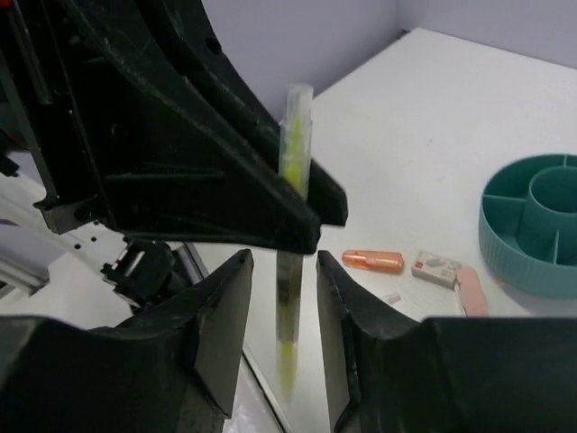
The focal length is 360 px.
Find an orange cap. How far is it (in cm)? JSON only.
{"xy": [389, 262], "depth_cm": 47.5}
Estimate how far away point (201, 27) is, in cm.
13.3
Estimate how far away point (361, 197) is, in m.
0.576
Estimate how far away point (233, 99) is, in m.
0.123
